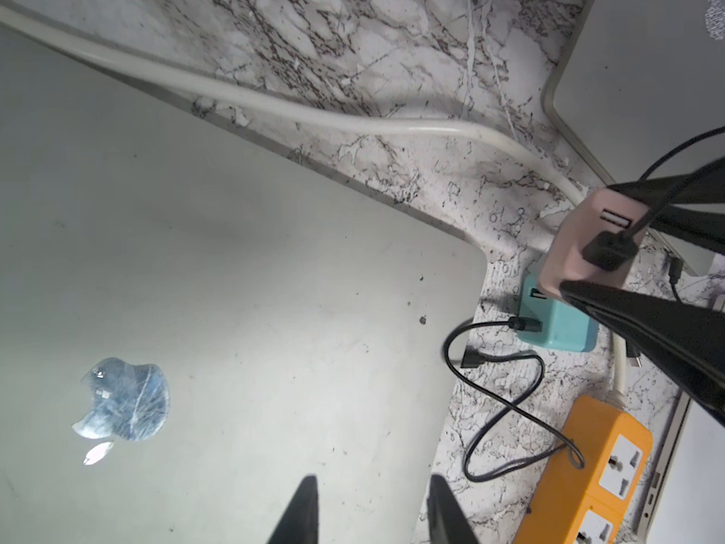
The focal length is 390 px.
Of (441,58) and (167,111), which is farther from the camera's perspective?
(441,58)

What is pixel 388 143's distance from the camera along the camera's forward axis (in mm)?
194

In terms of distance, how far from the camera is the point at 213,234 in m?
0.15

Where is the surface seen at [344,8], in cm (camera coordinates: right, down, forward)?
(-0.8, -11.1, 17.5)

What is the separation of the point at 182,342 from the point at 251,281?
0.03 metres

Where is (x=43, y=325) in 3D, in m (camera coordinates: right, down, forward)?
(-0.109, 0.017, 0.132)

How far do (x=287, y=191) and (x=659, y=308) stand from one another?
0.477 ft

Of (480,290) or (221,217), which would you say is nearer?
(221,217)

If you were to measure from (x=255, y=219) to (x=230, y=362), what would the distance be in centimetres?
5.6

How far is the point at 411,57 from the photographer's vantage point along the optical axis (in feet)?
0.63

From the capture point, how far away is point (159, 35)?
14.7 cm

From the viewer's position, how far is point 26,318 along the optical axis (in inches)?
5.10

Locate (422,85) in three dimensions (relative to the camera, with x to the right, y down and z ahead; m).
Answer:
(0.031, -0.088, 0.196)

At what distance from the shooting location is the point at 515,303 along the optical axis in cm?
23.9

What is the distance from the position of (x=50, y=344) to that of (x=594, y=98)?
291mm

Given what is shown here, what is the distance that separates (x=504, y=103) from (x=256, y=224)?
0.512ft

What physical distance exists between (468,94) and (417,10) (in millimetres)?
47

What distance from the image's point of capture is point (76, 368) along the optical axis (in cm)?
13.6

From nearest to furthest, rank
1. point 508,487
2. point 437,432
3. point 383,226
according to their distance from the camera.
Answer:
point 383,226 → point 437,432 → point 508,487

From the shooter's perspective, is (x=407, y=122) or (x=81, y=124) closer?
(x=81, y=124)

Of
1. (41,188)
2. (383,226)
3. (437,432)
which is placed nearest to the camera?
(41,188)

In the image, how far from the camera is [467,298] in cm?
20.7

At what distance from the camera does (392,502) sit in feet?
0.65
